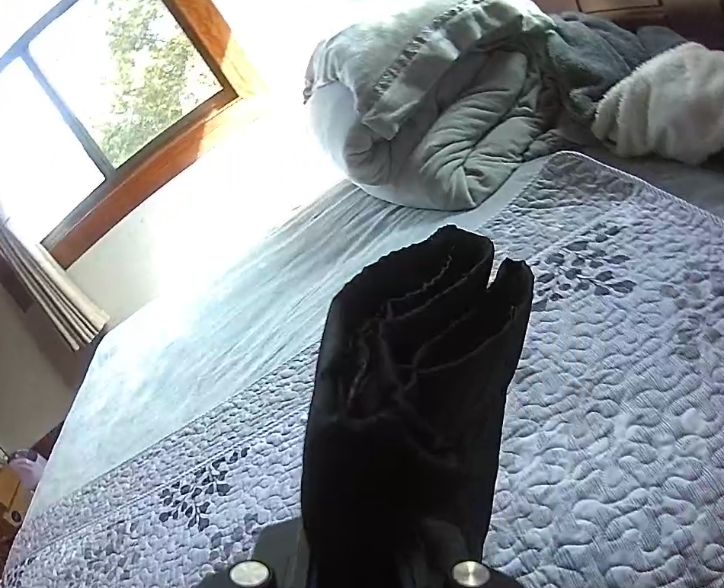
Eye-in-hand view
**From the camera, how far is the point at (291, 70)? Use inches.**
That's 74.5 in.

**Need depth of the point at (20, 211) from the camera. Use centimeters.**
Depth: 188.4 cm.

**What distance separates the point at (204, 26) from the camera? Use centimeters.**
I'd say 173.7 cm.

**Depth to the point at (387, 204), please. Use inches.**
Around 44.9 in.

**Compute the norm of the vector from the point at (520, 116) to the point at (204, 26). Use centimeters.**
Somewhere around 154.7 cm.

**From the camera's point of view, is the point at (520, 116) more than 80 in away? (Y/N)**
N

